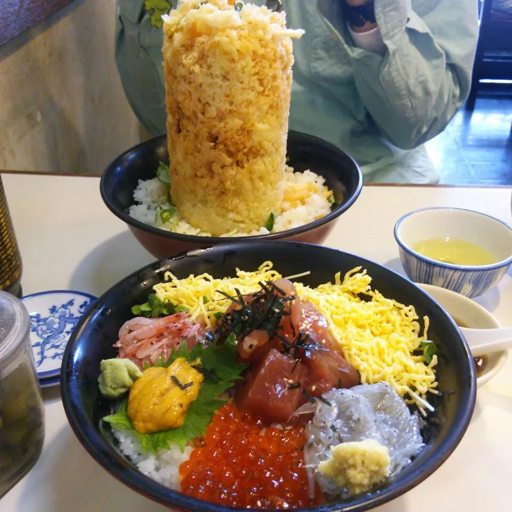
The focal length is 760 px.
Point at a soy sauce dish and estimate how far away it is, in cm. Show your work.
Pixel: (473, 321)
Opposite edges: (430, 284), (498, 370)
Apparent span = sqrt((498 - 430)**2 + (370 - 284)**2) = 110 px
Real span ~ 6.2 cm
Depth = focal length * real span / apparent span = 760 * 6.2 / 110 = 42.8 cm
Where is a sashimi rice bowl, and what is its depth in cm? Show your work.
Pixel: (271, 388)
Opposite edges: (63, 384), (450, 391)
Apparent span = sqrt((450 - 63)**2 + (391 - 384)**2) = 387 px
Real span ~ 18.2 cm
Depth = focal length * real span / apparent span = 760 * 18.2 / 387 = 35.7 cm
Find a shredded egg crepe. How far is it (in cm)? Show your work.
Pixel: (348, 319)
Opposite edges: (168, 272), (435, 357)
Apparent span = sqrt((435 - 168)**2 + (357 - 272)**2) = 280 px
Real span ~ 14.4 cm
Depth = focal length * real span / apparent span = 760 * 14.4 / 280 = 39.1 cm
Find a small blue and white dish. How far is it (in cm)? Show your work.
Pixel: (53, 327)
Opposite edges: (40, 385), (62, 290)
Apparent span = sqrt((62 - 40)**2 + (385 - 290)**2) = 98 px
Real span ~ 5.8 cm
Depth = focal length * real span / apparent span = 760 * 5.8 / 98 = 45.0 cm
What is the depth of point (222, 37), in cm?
42.7
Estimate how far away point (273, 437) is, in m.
0.345
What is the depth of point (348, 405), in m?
0.348
